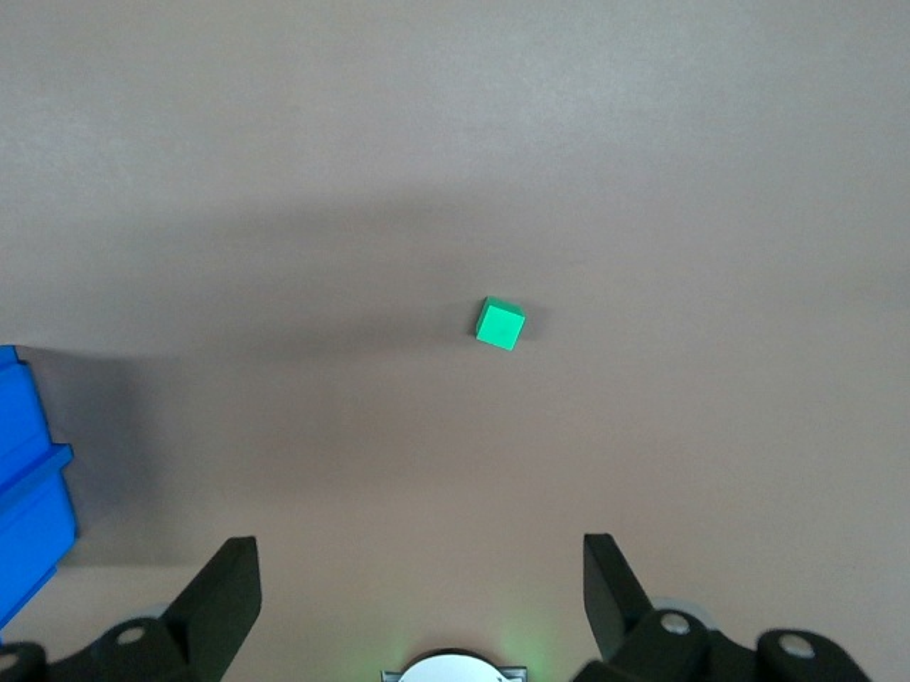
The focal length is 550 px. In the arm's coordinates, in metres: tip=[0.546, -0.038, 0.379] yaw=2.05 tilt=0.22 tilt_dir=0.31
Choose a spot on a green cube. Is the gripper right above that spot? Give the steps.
Green cube: at (501, 323)
Going straight down, the gripper lands at: (457, 272)
Offset right in the image ~ 0.041 m
Offset up in the image ~ -0.040 m
Image right, in the arm's axes = (cos(yaw), sin(yaw)) = (cos(2.05), sin(2.05)) = (-0.461, 0.887)
Image up, in the arm's axes = (-sin(yaw), cos(yaw)) = (-0.887, -0.461)
Move = offset right * image right + offset up * image up = 0.041 * (-0.461, 0.887) + (-0.040) * (-0.887, -0.461) = (0.017, 0.055) m
Goal = tip + move = (0.546, -0.038) + (0.017, 0.055) = (0.563, 0.017) m
Length of the move = sqrt(0.017**2 + 0.055**2) = 0.058 m
Lined up (within 0.02 m)? 0.058 >= 0.02, so no
